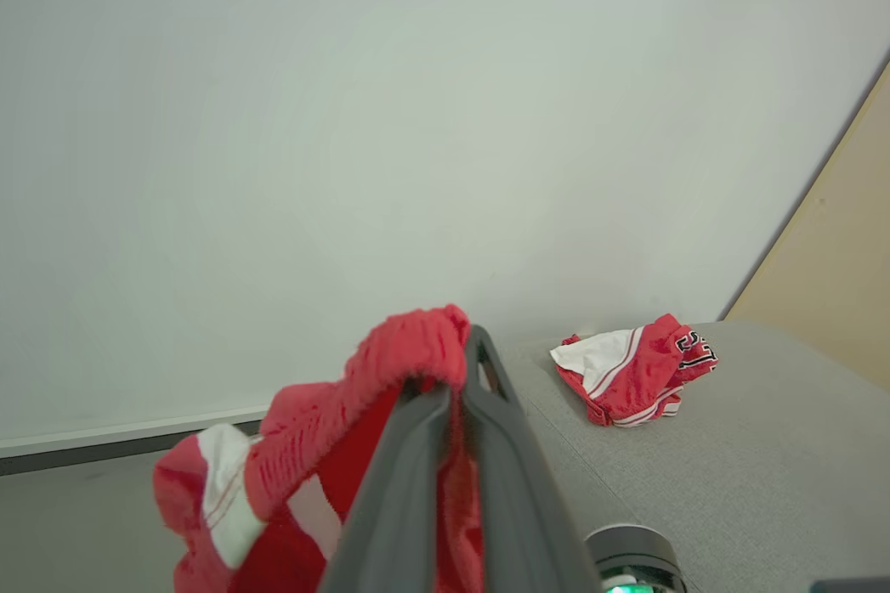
Query: Camera-to-red garment at [628, 369] range? Round it.
Result: The estimated depth of the red garment at [628, 369] from the camera is 59 centimeters.
Query: Determine the length of the red garment at [628, 369]. Round it.
Result: The overall length of the red garment at [628, 369] works out to 20 centimeters.
Query: Estimate the red garment at [628, 369]'s real width, not how big it looks in the image. Round it.
Result: The breadth of the red garment at [628, 369] is about 13 centimeters.
